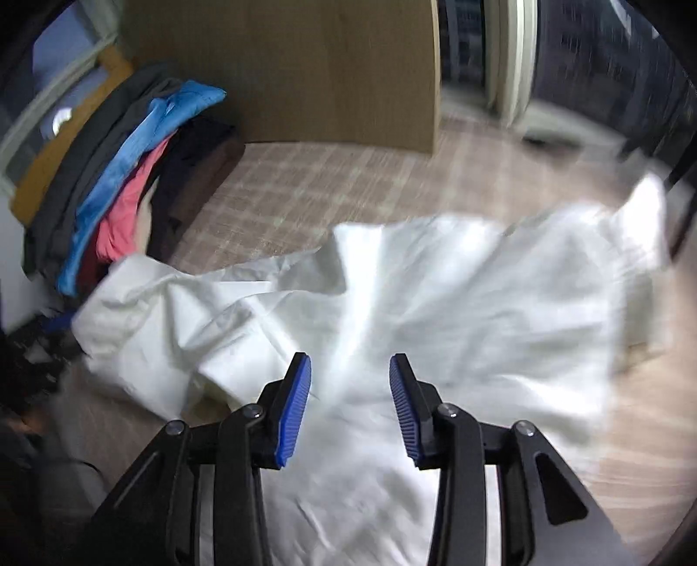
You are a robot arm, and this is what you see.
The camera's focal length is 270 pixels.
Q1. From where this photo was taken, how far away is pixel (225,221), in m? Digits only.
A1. 0.256

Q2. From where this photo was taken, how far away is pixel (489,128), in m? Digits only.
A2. 0.225

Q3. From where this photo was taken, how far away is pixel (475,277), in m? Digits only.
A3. 0.164

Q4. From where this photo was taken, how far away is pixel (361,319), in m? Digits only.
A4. 0.173

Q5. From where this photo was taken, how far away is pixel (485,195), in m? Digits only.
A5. 0.190

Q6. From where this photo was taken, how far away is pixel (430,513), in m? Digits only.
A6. 0.109

